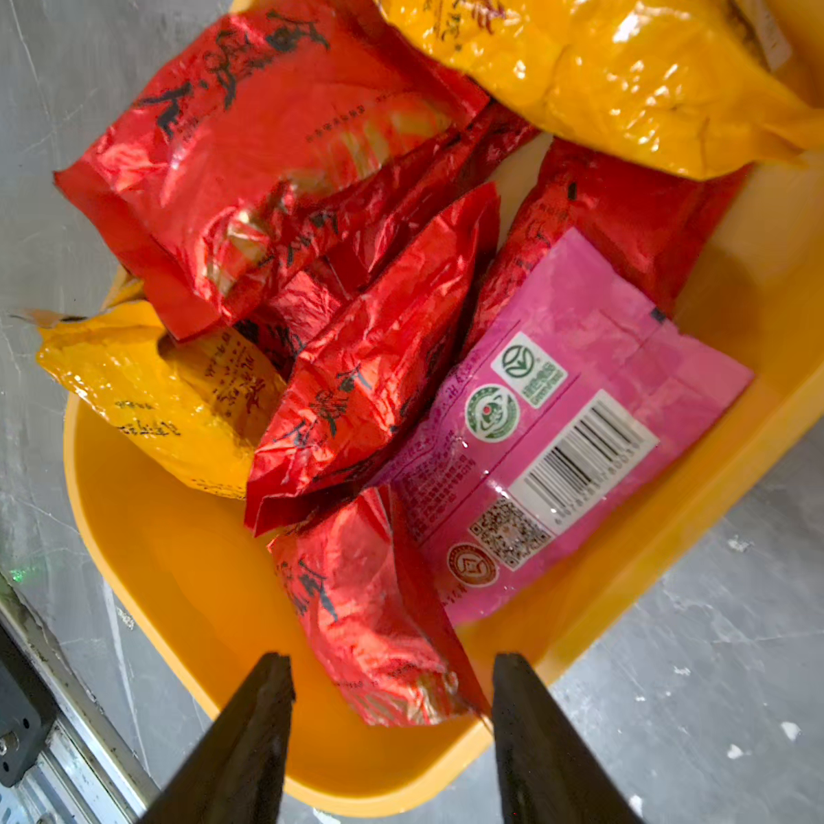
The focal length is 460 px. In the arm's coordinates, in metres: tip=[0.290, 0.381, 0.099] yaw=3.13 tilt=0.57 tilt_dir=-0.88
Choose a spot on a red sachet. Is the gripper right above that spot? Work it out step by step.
Red sachet: at (353, 573)
Spot straight below the gripper: (403, 648)
Error right in the image ≈ -0.013 m
Error up in the image ≈ 0.015 m
Image right, in the arm's axes = (cos(yaw), sin(yaw)) = (cos(3.13), sin(3.13)) = (-1.000, 0.012)
Image up, in the arm's axes = (-sin(yaw), cos(yaw)) = (-0.012, -1.000)
Move = error right × image right + error up × image up = -0.013 × (-1.000, 0.012) + 0.015 × (-0.012, -1.000) = (0.013, -0.015) m
Goal = tip + move = (0.290, 0.381) + (0.013, -0.015) = (0.303, 0.366) m
Length of the move = √(0.013² + (-0.015)²) = 0.01985 m
Lined up (within 0.02 m)? 0.01985 < 0.02, so yes
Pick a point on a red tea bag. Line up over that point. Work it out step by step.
Red tea bag: at (229, 176)
Spot straight below the gripper: (403, 648)
Error right in the image ≈ -0.041 m
Error up in the image ≈ 0.103 m
Image right, in the arm's axes = (cos(yaw), sin(yaw)) = (cos(3.13), sin(3.13)) = (-1.000, 0.012)
Image up, in the arm's axes = (-sin(yaw), cos(yaw)) = (-0.012, -1.000)
Move = error right × image right + error up × image up = -0.041 × (-1.000, 0.012) + 0.103 × (-0.012, -1.000) = (0.040, -0.103) m
Goal = tip + move = (0.290, 0.381) + (0.040, -0.103) = (0.330, 0.278) m
Length of the move = √(0.040² + (-0.103)²) = 0.110 m
Lined up already (within 0.02 m)? 0.110 ≥ 0.02, so no
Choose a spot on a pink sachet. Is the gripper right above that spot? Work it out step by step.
Pink sachet: at (582, 393)
Spot straight below the gripper: (403, 648)
Error right in the image ≈ 0.037 m
Error up in the image ≈ 0.055 m
Image right, in the arm's axes = (cos(yaw), sin(yaw)) = (cos(3.13), sin(3.13)) = (-1.000, 0.012)
Image up, in the arm's axes = (-sin(yaw), cos(yaw)) = (-0.012, -1.000)
Move = error right × image right + error up × image up = 0.037 × (-1.000, 0.012) + 0.055 × (-0.012, -1.000) = (-0.038, -0.055) m
Goal = tip + move = (0.290, 0.381) + (-0.038, -0.055) = (0.252, 0.326) m
Length of the move = √((-0.038)² + (-0.055)²) = 0.067 m
Lined up (within 0.02 m)? 0.067 ≥ 0.02, so no
